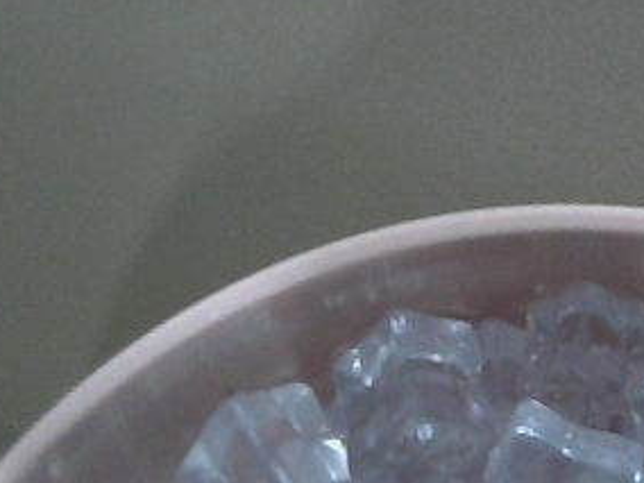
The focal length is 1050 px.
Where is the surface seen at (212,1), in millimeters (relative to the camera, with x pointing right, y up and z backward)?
(-25, 56, -245)

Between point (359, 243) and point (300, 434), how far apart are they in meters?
0.061

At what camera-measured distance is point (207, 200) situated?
24.6 cm

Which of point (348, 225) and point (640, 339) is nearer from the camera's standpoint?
point (640, 339)

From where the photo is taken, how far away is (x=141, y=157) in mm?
248

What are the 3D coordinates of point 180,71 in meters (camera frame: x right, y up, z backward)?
(-0.032, 0.039, -0.246)

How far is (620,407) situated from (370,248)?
6.5 centimetres

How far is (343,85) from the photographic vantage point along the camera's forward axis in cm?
24.1

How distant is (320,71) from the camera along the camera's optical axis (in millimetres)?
241

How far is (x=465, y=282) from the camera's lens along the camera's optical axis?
171mm

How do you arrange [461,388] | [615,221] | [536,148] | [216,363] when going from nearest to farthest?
1. [615,221]
2. [216,363]
3. [461,388]
4. [536,148]

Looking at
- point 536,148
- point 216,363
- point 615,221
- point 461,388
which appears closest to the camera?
point 615,221

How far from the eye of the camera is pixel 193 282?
0.247 meters

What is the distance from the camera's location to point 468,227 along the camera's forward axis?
14.0 centimetres

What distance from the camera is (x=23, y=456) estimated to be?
0.491 ft

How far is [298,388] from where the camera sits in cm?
19.1

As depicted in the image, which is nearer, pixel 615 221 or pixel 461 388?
pixel 615 221

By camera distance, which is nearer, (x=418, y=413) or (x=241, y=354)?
(x=241, y=354)

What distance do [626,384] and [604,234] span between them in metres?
0.049

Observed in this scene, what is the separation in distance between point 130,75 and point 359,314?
3.92 inches

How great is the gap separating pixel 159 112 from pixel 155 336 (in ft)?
0.360

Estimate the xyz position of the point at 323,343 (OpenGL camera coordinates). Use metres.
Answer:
(0.000, -0.018, -0.186)
